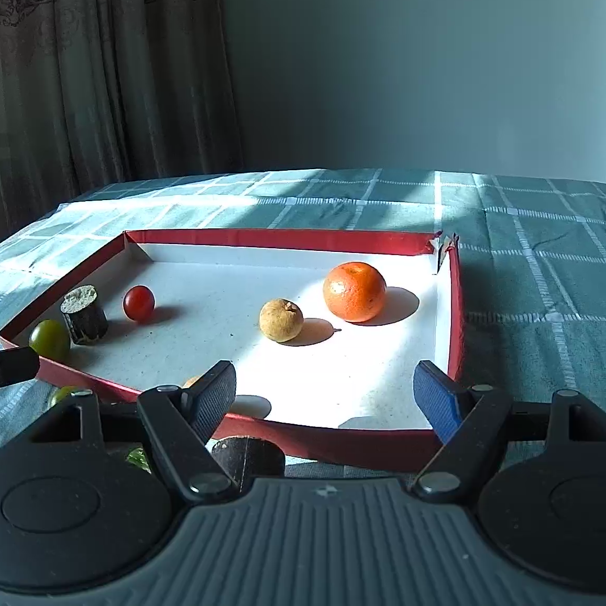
**Camera's view: is rightward or leftward the way to push the red tomato located at [139, 301] so it ends up touching the brown round fruit located at [281, 318]?
a: leftward b: rightward**
b

**With left and right reversed by mistake, which of the brown round fruit located at [281, 318] or the red tomato located at [139, 301] would be picked as 'the one on the right'?
a: the red tomato b: the brown round fruit**
a

